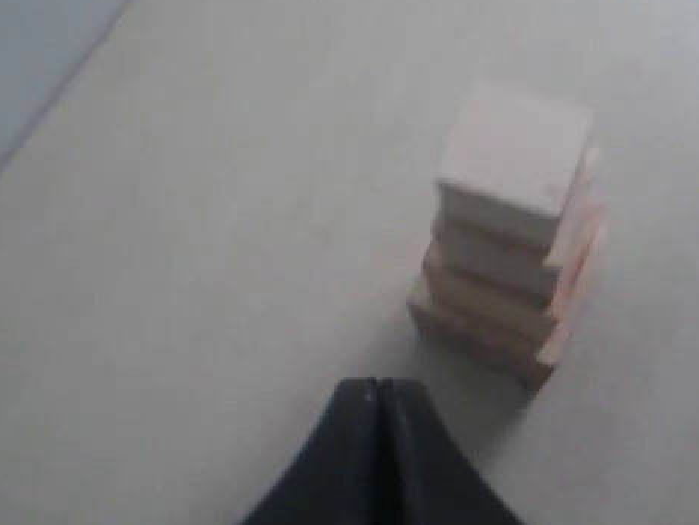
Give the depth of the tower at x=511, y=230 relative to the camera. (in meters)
0.25m
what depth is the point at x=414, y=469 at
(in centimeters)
9cm
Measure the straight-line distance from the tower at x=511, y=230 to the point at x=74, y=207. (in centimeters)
35cm
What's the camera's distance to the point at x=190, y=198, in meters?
0.50m
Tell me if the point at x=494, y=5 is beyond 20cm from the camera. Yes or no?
Yes
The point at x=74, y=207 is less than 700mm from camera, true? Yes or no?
Yes
